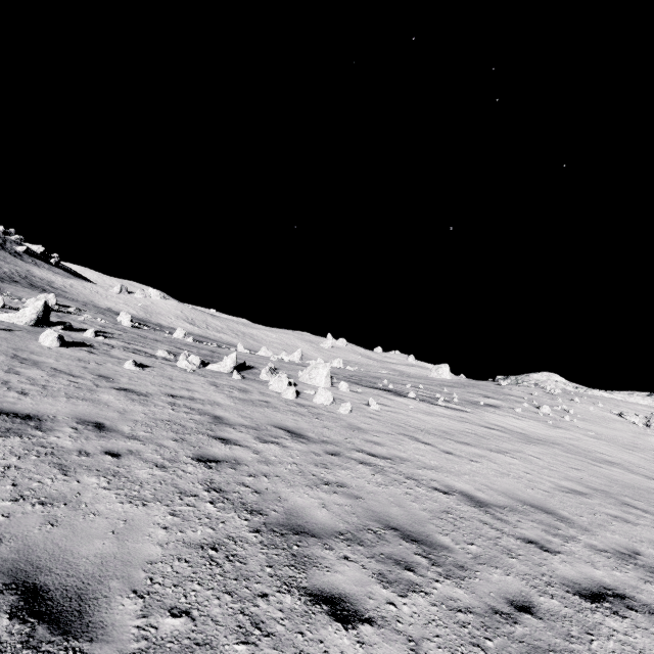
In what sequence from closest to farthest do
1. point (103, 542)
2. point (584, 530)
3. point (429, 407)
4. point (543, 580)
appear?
point (103, 542), point (543, 580), point (584, 530), point (429, 407)

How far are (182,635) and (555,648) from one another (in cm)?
361

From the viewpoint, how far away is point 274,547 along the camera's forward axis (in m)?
3.80

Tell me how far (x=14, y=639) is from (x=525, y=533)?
672 cm

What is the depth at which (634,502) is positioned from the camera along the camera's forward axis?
30.1 ft

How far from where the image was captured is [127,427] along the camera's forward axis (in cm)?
618

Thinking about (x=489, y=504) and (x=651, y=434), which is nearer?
(x=489, y=504)

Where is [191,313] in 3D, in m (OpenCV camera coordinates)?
(-32.71, -3.33, 79.00)

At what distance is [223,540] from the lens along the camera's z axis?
3713 millimetres

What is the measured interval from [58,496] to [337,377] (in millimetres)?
17183

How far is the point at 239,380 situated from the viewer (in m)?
13.2

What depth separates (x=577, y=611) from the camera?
395 cm

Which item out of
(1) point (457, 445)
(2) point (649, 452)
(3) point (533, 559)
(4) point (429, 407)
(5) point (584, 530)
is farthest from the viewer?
(2) point (649, 452)

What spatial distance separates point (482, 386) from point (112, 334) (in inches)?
1155

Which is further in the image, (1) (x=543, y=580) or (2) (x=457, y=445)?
(2) (x=457, y=445)

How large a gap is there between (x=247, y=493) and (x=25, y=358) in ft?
29.6

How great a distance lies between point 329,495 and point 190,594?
2808 mm

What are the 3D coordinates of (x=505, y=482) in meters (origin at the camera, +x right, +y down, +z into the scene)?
(4.43, 3.87, 8.12)

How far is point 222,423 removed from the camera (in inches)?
302

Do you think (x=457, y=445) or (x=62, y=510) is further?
(x=457, y=445)

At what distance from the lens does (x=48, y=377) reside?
815 cm

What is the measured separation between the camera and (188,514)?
13.2ft

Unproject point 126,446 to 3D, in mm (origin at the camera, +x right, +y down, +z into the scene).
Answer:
(-3320, 1968, 5406)
